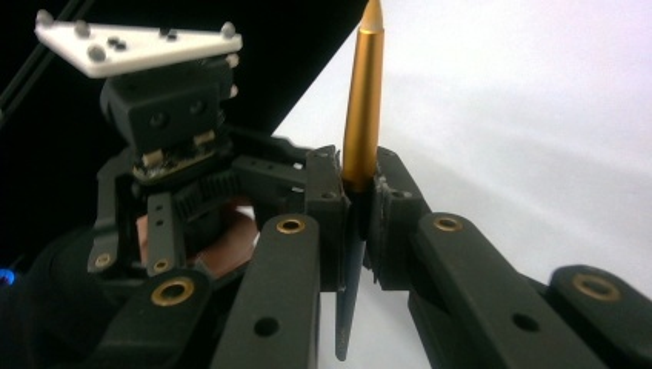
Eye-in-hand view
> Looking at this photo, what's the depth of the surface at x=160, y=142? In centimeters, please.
roughly 15.8 cm
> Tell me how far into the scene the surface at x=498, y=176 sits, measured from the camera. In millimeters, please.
roughly 197 mm
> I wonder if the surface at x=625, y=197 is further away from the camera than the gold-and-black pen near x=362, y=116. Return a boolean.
true
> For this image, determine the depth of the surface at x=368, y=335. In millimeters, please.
roughly 204 mm
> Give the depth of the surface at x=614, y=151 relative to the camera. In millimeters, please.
roughly 160 mm
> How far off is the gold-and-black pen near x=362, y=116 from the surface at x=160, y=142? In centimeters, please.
roughly 11.1 cm
